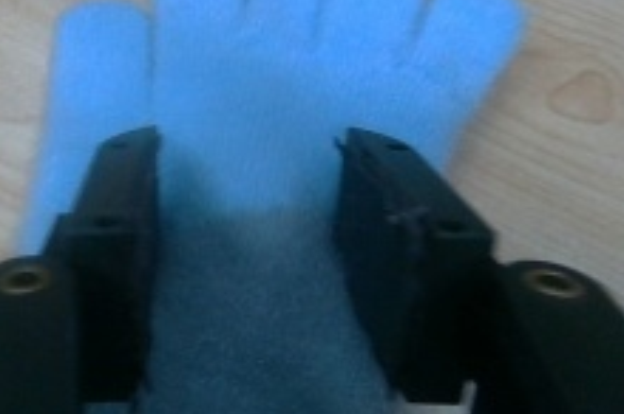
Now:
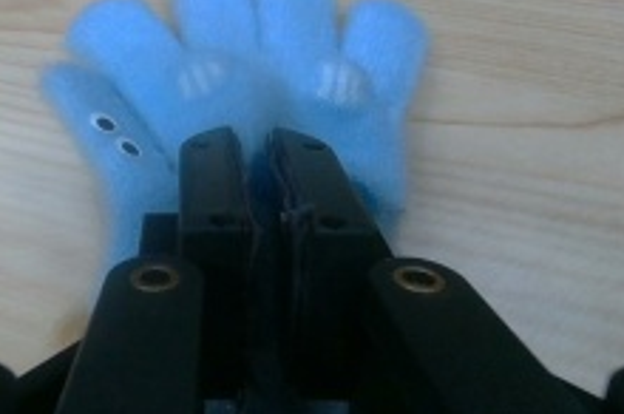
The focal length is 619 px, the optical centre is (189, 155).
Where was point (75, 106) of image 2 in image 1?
moved
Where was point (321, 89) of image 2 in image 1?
moved
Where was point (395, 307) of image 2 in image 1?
on the gripper
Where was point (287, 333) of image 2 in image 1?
on the gripper
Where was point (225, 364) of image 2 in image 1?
on the gripper
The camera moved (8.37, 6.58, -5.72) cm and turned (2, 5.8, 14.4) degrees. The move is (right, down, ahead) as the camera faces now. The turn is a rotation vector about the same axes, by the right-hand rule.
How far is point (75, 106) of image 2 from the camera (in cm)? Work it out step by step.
Match in image 1: it moved, so can't triangulate
Depth by eye ≈ 12.7 cm
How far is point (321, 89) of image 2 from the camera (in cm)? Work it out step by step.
Match in image 1: it moved, so can't triangulate
Depth by eye ≈ 12.4 cm
